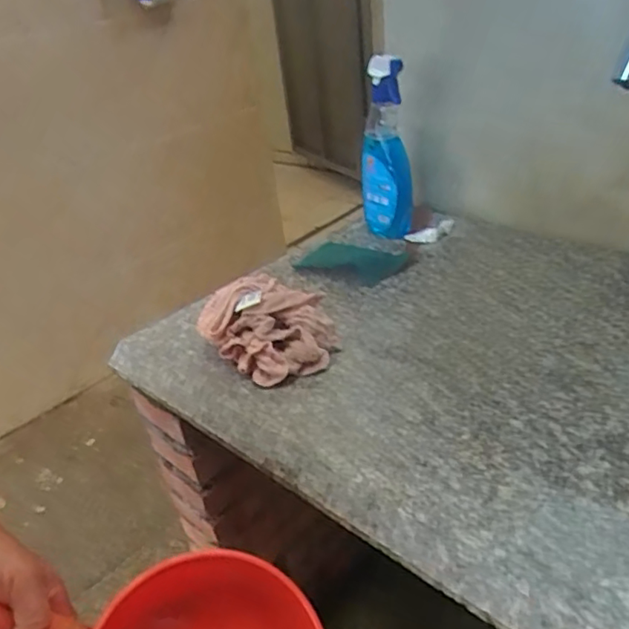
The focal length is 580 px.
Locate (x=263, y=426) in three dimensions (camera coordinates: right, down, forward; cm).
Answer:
(-4.7, 10.3, 53.5)

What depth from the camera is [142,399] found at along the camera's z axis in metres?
0.703

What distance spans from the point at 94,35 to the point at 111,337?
78.6 centimetres

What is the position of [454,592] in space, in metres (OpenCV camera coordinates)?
(0.097, 0.193, 0.398)

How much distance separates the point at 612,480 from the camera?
444mm

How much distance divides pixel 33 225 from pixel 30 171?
5.43 inches

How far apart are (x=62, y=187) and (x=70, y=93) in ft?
0.777

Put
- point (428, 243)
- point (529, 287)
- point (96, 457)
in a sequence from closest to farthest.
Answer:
1. point (529, 287)
2. point (428, 243)
3. point (96, 457)

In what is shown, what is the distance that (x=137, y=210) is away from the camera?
1.678 meters

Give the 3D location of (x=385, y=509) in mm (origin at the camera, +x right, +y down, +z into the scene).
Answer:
(55, 149, 442)

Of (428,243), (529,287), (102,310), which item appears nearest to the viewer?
(529,287)

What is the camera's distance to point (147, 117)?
1627mm

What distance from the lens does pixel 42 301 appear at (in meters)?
1.588

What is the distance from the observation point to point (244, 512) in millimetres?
764

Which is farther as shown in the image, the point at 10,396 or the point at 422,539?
the point at 10,396

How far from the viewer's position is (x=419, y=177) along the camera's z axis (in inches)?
40.27

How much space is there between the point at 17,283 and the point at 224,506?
1.094 metres

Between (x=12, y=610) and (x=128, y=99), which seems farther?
(x=128, y=99)

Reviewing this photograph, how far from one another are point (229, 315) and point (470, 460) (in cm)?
27.1

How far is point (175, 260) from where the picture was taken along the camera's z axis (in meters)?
1.743

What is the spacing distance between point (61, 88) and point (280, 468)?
1.322 metres

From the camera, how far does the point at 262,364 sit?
58.3cm

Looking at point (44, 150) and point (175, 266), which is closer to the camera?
point (44, 150)
